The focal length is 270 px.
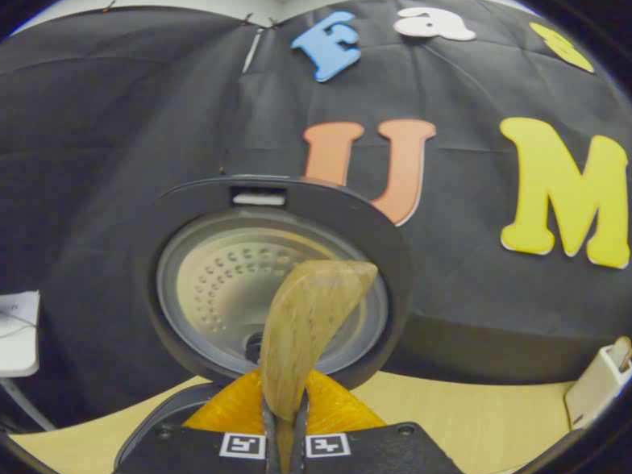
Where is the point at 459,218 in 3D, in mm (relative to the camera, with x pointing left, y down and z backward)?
(-287, -49, -471)

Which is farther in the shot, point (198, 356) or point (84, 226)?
point (84, 226)

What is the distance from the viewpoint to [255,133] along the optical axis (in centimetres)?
73.4

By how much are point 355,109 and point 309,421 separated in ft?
2.269

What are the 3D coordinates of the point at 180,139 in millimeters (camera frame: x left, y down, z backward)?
(393, -356, -685)

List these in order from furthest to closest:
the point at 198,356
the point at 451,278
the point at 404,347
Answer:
the point at 404,347
the point at 451,278
the point at 198,356

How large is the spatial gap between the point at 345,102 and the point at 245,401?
28.10 inches

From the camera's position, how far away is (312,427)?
71 mm

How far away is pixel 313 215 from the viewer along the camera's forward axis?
127 millimetres

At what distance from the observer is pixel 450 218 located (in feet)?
1.582

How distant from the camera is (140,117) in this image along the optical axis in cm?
58.3

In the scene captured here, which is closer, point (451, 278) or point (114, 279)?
point (451, 278)

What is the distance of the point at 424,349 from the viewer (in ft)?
1.654

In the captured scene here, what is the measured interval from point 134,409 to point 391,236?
1.428ft

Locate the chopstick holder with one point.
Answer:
(598, 385)

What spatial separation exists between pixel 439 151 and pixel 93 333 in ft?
3.551

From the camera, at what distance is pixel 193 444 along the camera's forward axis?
4.7 centimetres

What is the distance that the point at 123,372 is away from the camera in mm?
578
